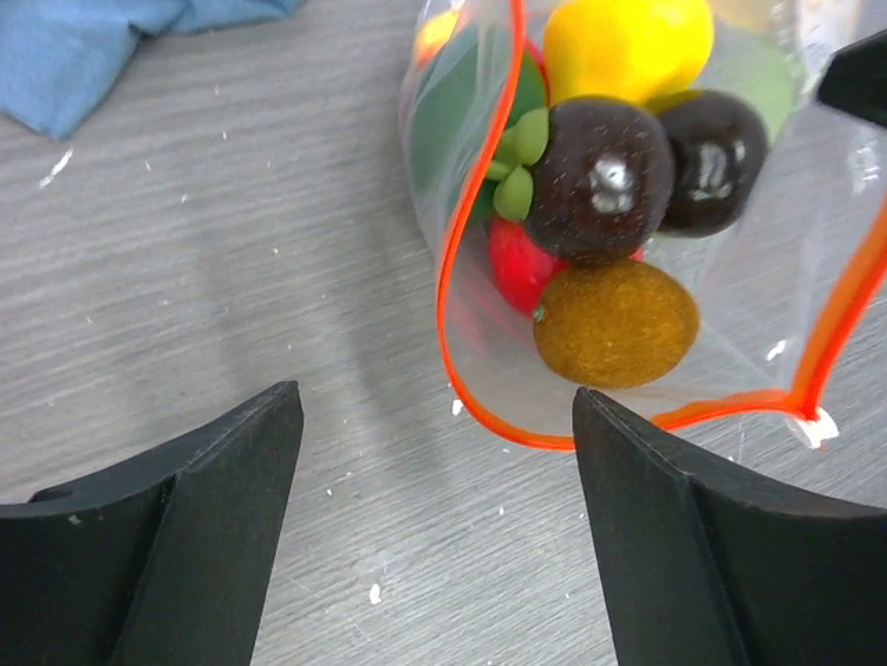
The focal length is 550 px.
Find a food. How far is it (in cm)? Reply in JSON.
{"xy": [614, 326], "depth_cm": 22.0}
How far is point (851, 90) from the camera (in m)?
0.136
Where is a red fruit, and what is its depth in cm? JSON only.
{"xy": [524, 269], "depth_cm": 26.4}
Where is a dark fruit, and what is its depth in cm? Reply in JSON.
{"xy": [715, 132], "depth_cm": 22.2}
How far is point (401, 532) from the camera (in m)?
0.286
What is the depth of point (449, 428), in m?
0.302
